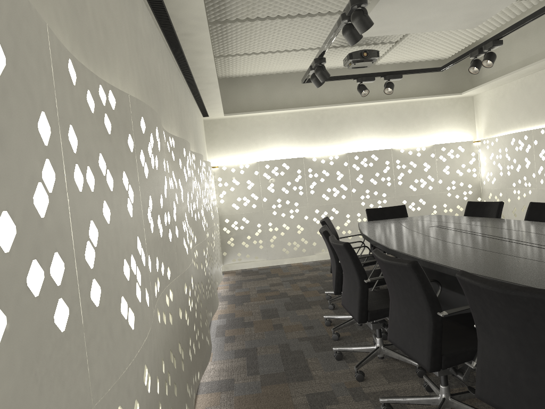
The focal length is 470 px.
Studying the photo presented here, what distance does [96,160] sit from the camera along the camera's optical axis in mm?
1003

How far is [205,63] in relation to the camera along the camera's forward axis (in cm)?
341

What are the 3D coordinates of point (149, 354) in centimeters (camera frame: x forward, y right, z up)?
(122, -32, -39)

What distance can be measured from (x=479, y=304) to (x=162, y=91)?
186 cm

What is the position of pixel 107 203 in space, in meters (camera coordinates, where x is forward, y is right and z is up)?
(1.04, -0.36, 0.00)

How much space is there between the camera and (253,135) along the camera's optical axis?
247 inches

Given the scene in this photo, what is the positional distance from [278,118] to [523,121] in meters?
2.95

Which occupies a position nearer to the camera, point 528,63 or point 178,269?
point 178,269

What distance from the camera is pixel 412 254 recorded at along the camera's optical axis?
251cm

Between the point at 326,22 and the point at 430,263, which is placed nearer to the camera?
the point at 430,263

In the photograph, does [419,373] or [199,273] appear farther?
[199,273]

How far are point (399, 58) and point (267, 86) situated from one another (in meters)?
1.71

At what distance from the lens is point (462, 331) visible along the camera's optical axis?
6.71 ft

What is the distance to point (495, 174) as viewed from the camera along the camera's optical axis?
6.00 metres

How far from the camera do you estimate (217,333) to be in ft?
11.9

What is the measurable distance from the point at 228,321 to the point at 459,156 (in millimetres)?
4099

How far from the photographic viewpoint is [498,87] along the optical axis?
5864 millimetres

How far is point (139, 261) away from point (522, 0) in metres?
4.37

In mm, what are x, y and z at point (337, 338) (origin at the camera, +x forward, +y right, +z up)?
(3207, 439, -913)

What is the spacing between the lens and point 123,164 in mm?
1242

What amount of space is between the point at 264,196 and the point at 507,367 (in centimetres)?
483

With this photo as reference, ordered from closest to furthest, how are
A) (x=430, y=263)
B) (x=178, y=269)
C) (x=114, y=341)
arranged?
(x=114, y=341), (x=178, y=269), (x=430, y=263)

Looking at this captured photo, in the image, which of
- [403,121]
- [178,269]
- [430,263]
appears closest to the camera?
[178,269]
